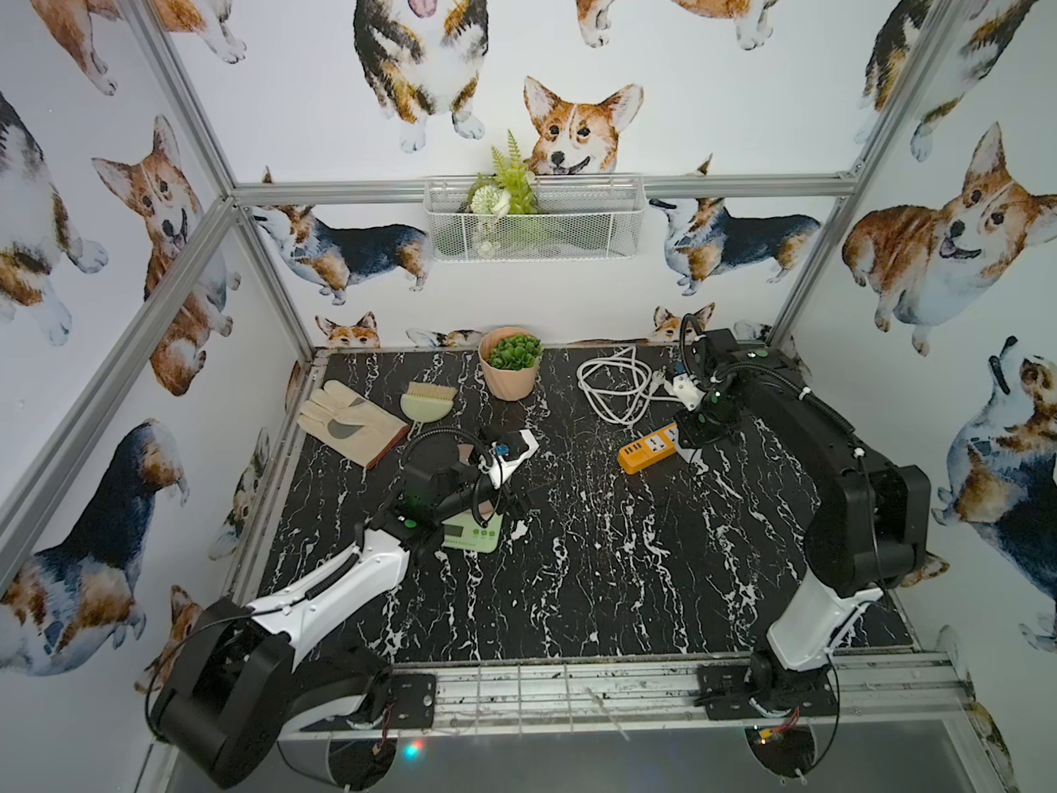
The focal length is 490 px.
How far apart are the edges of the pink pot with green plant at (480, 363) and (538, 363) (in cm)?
12.3
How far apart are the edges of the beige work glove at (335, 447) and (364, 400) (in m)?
0.124
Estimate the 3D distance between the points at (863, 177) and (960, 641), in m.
0.809
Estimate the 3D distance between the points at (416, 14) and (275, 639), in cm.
85.5
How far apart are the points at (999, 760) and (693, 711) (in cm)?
42.7
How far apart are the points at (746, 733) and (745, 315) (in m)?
0.886
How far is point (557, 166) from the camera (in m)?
0.935
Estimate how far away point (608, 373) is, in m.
1.193
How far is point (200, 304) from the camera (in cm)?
86.2
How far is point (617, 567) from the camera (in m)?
0.889
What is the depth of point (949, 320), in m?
0.789
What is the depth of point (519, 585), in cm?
87.0
